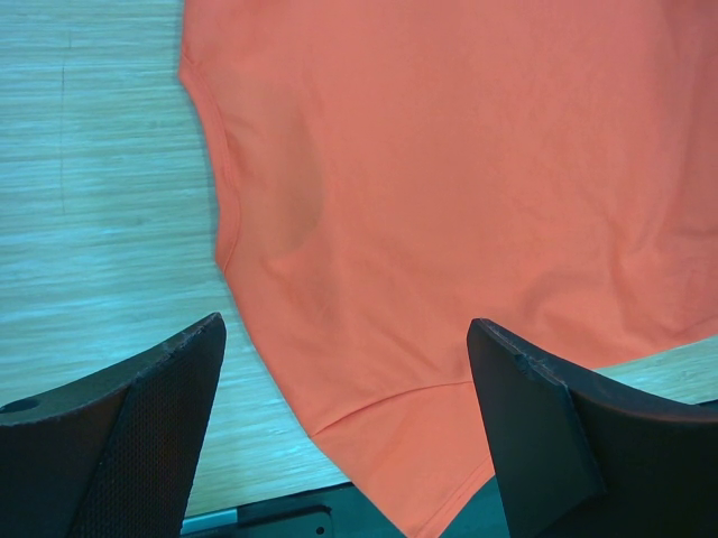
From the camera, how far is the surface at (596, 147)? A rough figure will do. 389 millimetres
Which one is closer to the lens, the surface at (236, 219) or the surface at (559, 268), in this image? The surface at (236, 219)
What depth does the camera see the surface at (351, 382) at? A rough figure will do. 348 millimetres
